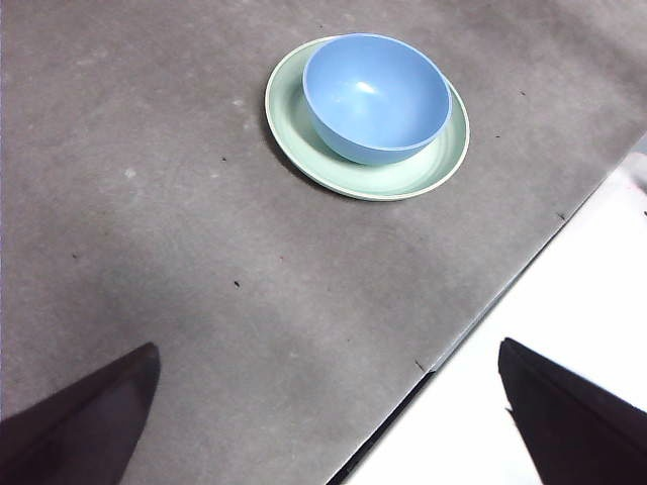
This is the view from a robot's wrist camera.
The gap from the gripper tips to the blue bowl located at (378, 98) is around 0.395m.
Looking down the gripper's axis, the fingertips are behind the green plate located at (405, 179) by 0.325m.
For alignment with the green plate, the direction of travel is right.
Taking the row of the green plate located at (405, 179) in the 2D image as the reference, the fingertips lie below it.
